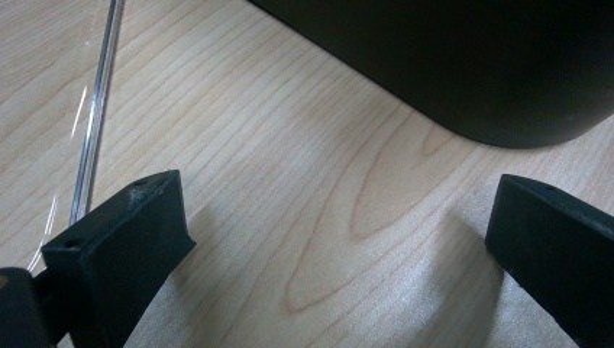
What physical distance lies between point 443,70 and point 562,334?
3.16 inches

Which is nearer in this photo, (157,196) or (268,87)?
(157,196)

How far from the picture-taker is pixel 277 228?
0.097m

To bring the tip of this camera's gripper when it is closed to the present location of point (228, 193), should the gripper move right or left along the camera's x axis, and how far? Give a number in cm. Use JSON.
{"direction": "left", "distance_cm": 3.5}

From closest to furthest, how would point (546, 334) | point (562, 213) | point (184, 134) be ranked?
point (562, 213) → point (546, 334) → point (184, 134)

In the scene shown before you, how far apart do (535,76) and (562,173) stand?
0.152 feet

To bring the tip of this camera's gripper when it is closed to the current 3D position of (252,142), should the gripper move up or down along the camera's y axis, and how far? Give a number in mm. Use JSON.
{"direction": "up", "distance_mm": 18}

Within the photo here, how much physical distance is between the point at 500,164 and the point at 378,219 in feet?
0.156

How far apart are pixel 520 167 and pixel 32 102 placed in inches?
7.00

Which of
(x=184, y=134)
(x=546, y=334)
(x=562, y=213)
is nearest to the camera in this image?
(x=562, y=213)

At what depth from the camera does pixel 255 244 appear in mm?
95

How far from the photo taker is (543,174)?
105 mm

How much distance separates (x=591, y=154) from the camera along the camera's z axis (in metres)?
0.108

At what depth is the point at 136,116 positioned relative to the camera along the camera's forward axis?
114 millimetres

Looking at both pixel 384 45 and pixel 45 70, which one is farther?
pixel 45 70

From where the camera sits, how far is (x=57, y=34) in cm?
13.2

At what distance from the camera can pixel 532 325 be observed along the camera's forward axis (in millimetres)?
86

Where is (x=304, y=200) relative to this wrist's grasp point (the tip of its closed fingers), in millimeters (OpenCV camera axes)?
(-10, 1, -13)

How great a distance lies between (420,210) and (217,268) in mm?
65

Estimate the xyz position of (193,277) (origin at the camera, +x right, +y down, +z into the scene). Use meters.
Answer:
(-0.033, 0.030, 0.091)

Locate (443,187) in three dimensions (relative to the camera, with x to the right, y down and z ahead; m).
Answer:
(0.045, 0.004, 0.103)

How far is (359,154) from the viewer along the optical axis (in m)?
0.108

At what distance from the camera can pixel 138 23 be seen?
0.135m

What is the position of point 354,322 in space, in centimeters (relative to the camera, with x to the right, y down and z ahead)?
(1.3, 4.1, 8.6)

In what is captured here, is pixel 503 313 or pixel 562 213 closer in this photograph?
pixel 562 213

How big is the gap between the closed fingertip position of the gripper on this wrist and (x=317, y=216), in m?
0.017
